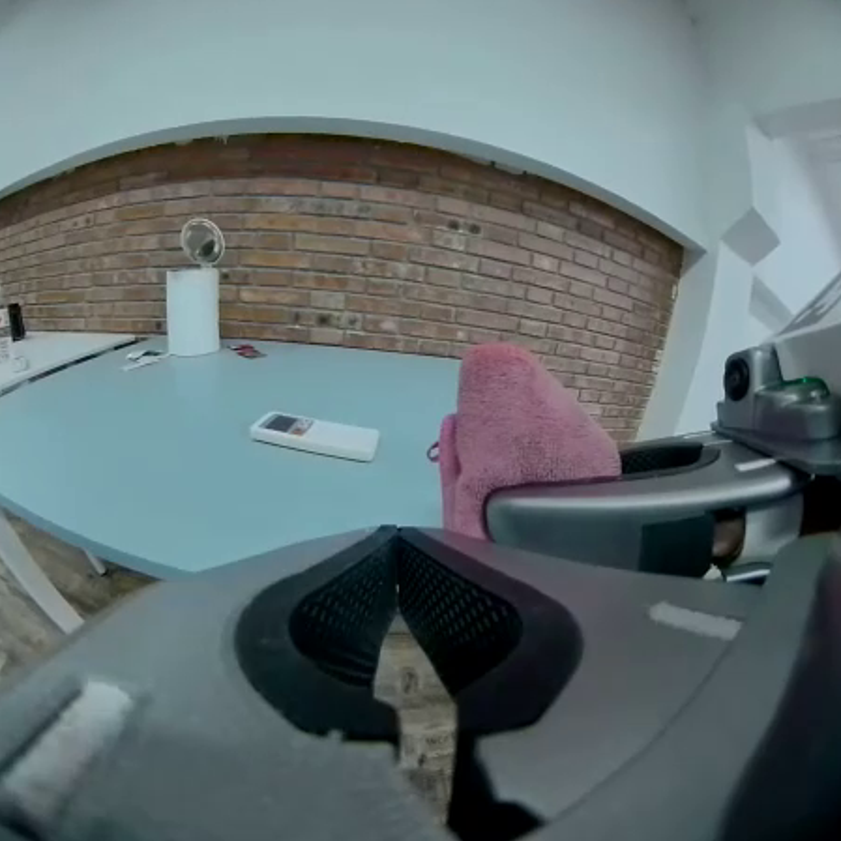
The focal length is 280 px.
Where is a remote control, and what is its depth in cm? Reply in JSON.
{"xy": [315, 437], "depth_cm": 33.0}
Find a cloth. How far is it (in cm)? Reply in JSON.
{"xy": [521, 437], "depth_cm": 10.2}
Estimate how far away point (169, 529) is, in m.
0.181
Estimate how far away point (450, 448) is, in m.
0.122
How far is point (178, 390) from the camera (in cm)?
43.2
